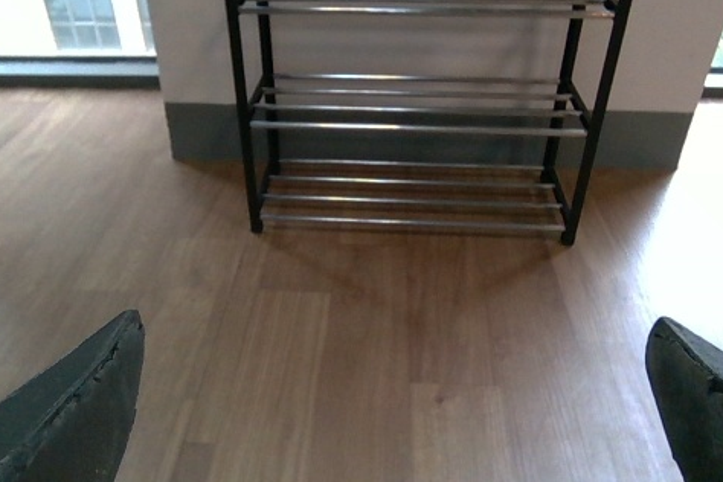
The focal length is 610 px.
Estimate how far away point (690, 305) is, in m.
0.842
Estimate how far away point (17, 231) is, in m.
1.011
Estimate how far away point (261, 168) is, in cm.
117.5
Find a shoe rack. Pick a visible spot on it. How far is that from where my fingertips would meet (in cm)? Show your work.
Where the fingertips would meet: at (394, 333), depth ≈ 10.0 cm
Shoe rack: at (321, 192), depth ≈ 112.5 cm
Ahead = object depth - fingertip depth = 112.5 - 10.0 = 102.5 cm
Right of the fingertips ≈ -5.5 cm
Down from the fingertips ≈ -2.9 cm
Total distance = sqrt(ahead^2 + right^2 + down^2) = sqrt(102.5^2 + (-5.5)^2 + (-2.9)^2) = 102.7 cm
